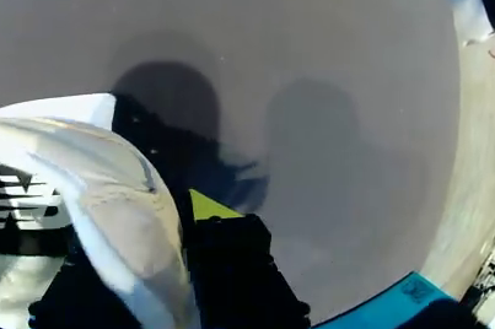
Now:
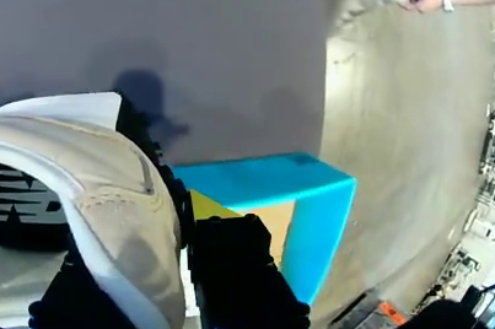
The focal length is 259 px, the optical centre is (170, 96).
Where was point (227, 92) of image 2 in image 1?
[366, 246]
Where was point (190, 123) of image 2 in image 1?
[312, 296]
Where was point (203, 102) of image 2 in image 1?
[335, 269]
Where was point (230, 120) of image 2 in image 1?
[358, 276]
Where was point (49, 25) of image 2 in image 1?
hidden
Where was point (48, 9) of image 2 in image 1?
hidden
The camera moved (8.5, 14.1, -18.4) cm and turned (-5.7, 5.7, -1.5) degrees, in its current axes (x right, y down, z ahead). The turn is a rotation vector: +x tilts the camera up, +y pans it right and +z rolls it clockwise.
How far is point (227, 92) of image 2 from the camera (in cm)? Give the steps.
In image 1: (366, 246)
Lens distortion: too large to triangulate
Estimated depth ≈ 38.3 cm
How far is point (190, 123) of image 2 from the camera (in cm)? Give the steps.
In image 1: (312, 296)
Lens distortion: too large to triangulate
Estimated depth ≈ 38.1 cm
